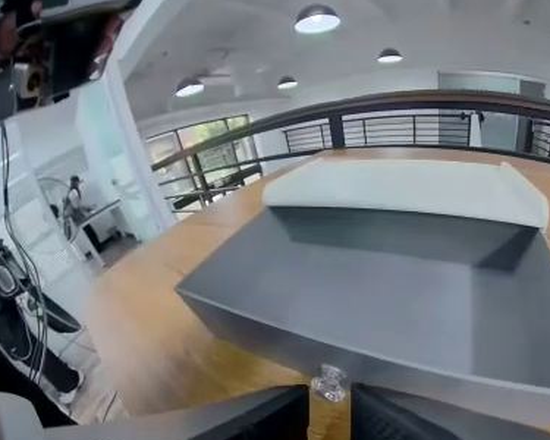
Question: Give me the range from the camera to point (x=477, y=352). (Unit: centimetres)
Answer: 9

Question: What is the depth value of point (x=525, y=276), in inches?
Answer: 4

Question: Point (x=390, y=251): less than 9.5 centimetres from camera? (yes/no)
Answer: no

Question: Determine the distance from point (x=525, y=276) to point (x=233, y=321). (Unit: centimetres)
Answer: 23

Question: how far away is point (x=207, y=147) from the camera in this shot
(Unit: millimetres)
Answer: 1779

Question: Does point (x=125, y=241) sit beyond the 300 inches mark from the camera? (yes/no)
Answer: no

